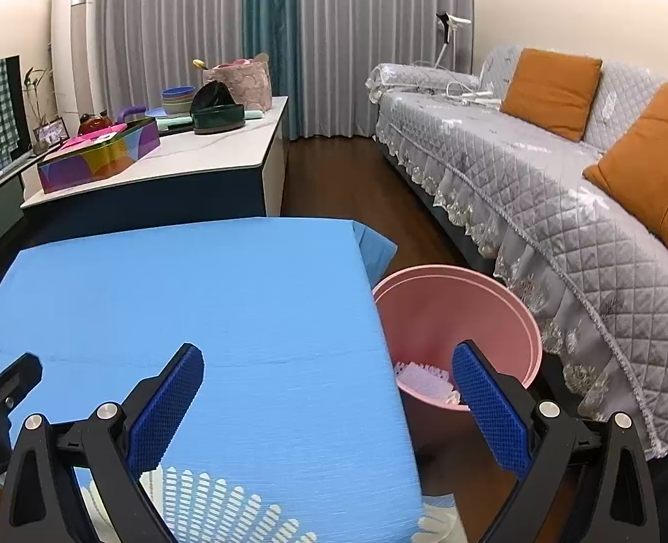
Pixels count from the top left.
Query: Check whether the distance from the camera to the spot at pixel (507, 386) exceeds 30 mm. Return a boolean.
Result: true
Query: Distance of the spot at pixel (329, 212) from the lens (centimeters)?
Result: 121.0
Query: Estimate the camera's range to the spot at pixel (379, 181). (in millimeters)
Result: 1474
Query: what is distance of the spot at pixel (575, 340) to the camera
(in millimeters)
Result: 404
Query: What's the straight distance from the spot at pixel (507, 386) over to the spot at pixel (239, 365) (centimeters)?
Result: 25.5
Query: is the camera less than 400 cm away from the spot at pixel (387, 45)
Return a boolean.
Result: true
